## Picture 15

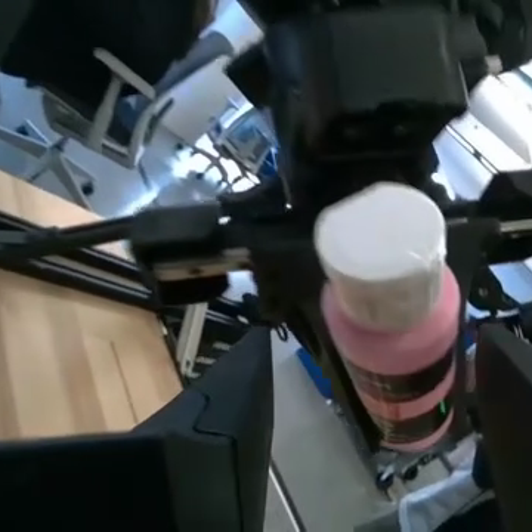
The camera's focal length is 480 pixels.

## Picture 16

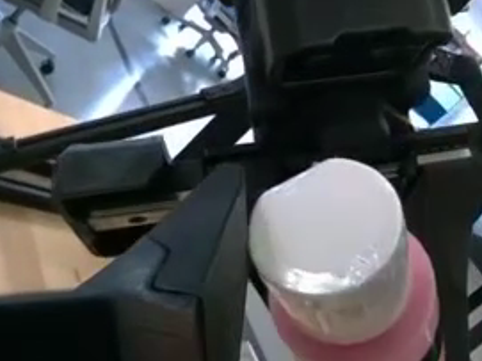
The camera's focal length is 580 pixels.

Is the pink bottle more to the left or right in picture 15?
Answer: right
